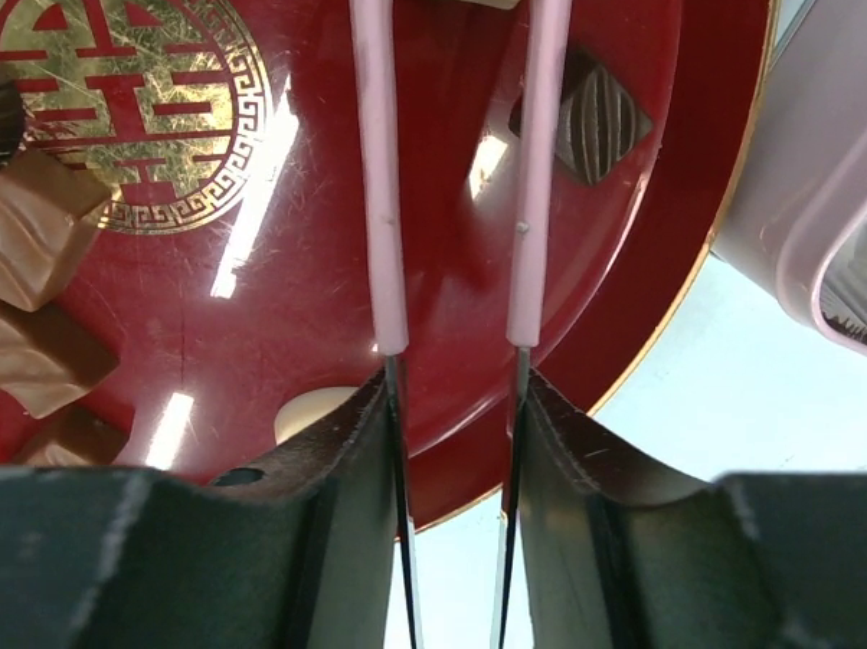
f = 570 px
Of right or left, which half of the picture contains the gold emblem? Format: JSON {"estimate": "left"}
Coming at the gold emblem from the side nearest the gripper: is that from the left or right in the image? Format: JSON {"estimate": "right"}
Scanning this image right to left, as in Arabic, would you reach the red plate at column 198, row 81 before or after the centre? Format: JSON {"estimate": "after"}
